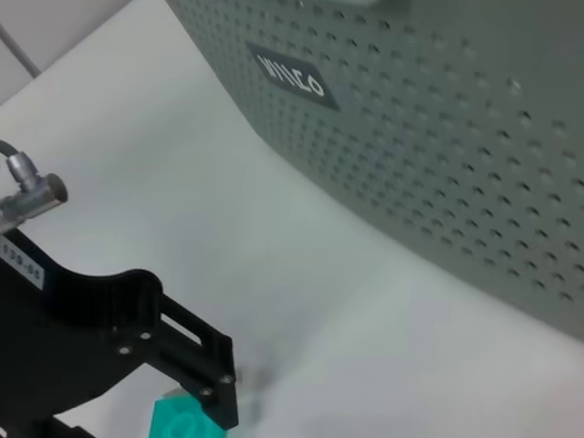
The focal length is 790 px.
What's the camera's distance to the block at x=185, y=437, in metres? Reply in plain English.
From the lens, the block at x=185, y=437 is about 0.322m away.
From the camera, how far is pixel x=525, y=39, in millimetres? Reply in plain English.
The camera is separated from pixel x=525, y=39 by 173mm.
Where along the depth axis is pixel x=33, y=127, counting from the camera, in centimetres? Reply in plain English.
The range from the camera to pixel x=33, y=127 is 62.3cm.
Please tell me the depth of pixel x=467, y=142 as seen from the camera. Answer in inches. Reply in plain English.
The camera sees pixel x=467, y=142 at a depth of 9.0in.
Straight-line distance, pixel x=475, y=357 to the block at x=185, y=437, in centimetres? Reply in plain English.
The direct distance between pixel x=475, y=357 and the block at x=185, y=437 works out to 12.0cm.
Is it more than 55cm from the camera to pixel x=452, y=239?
no
